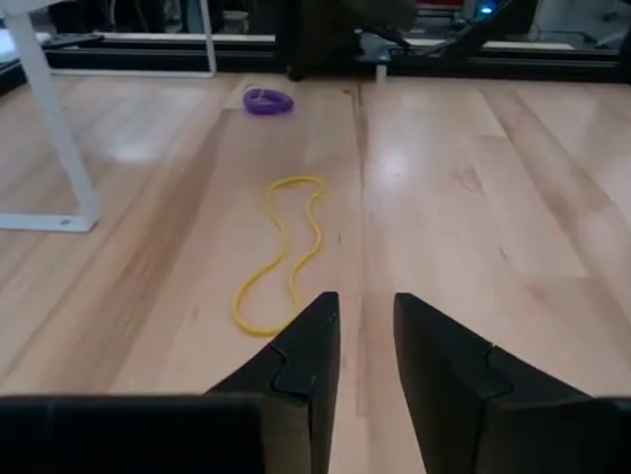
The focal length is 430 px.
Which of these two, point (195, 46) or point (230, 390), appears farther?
point (195, 46)

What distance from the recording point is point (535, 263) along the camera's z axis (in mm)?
250

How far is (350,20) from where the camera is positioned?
351 millimetres

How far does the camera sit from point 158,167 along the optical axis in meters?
0.345

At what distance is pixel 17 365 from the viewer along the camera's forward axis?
19.9cm

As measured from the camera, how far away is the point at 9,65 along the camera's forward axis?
0.497 m

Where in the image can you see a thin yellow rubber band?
[280, 253]

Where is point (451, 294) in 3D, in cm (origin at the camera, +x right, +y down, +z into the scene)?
(7.5, 3.2, 23.2)

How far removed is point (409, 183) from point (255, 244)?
0.430ft

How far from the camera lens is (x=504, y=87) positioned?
494 mm

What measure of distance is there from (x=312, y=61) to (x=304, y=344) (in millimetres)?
343

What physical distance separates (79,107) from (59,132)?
0.800 feet

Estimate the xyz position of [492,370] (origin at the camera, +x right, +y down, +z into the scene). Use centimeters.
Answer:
(2.7, 2.0, 6.4)

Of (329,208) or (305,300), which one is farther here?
(329,208)

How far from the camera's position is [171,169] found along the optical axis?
343 mm

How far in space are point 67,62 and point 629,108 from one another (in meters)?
0.658

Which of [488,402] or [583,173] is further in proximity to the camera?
[583,173]

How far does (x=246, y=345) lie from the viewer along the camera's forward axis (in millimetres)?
207
